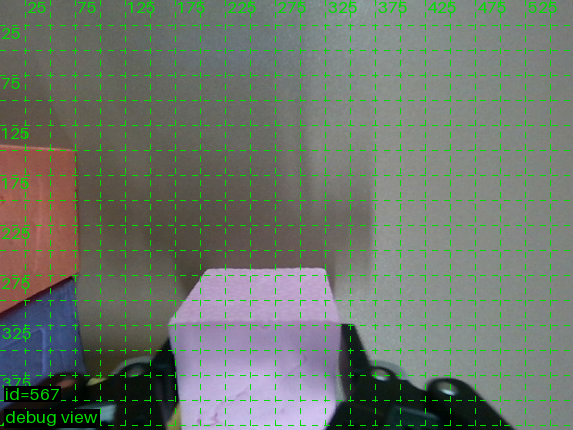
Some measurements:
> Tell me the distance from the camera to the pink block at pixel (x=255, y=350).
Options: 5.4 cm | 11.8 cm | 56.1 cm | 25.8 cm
11.8 cm
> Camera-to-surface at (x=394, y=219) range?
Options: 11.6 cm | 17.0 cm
17.0 cm
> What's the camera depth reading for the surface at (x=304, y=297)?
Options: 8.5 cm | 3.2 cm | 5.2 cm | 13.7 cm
13.7 cm
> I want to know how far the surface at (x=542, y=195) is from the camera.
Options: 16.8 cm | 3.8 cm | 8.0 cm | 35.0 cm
16.8 cm
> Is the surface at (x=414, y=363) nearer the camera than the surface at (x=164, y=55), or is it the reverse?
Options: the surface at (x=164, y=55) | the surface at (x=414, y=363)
the surface at (x=164, y=55)
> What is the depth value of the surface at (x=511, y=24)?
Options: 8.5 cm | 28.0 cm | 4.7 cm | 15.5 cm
15.5 cm
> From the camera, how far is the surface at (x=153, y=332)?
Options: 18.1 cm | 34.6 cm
18.1 cm
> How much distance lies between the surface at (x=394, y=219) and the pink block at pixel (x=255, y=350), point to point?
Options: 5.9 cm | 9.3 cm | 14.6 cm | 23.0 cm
9.3 cm
